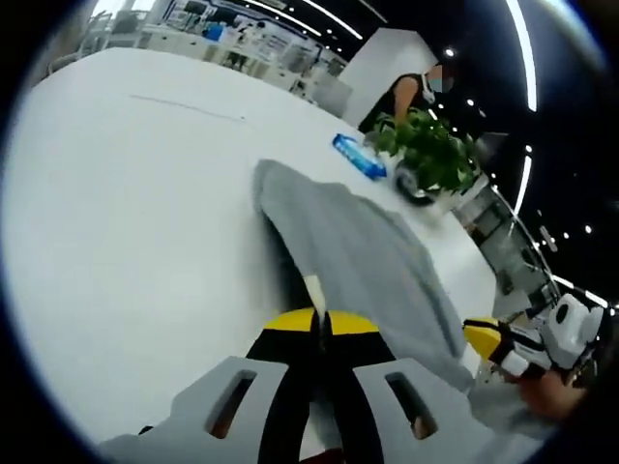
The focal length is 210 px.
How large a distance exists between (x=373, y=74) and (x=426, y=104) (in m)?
2.097

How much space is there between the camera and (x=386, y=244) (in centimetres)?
29.8

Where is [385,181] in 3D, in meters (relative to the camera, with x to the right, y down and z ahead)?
(0.215, -0.138, 0.620)

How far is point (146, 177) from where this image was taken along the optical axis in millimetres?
140

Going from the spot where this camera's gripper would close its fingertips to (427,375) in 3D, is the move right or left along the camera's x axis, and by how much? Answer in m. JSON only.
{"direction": "right", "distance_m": 0.039}

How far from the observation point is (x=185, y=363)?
8.0 cm

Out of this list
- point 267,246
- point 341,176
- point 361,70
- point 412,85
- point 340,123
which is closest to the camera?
point 267,246

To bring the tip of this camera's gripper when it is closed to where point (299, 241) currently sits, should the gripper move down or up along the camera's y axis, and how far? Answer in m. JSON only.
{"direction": "up", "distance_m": 0.038}

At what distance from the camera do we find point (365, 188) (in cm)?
44.7

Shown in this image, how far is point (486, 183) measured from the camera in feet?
13.332

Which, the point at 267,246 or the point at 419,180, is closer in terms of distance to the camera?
the point at 267,246

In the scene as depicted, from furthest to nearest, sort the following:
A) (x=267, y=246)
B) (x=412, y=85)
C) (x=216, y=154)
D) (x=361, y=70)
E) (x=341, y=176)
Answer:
(x=361, y=70), (x=412, y=85), (x=341, y=176), (x=216, y=154), (x=267, y=246)

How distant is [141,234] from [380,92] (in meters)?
3.372

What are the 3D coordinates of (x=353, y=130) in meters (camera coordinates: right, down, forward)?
(0.187, -0.491, 0.990)

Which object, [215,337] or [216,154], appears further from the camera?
[216,154]

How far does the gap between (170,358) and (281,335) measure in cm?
7.6

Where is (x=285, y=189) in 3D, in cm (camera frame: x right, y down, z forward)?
(-3.1, -3.3, 19.5)

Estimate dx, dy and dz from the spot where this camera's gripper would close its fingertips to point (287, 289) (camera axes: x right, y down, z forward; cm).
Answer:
(-2.2, 0.3, 3.9)

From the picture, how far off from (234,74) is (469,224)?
579.3cm

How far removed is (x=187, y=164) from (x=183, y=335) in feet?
0.566

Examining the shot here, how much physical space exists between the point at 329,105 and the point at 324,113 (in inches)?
60.92

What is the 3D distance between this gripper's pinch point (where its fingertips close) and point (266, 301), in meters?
0.042

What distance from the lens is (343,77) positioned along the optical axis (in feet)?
10.207

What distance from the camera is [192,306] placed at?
0.109 m

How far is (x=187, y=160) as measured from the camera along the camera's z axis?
0.187 m

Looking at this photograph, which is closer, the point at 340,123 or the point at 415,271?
the point at 415,271

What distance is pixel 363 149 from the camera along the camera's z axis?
0.581m
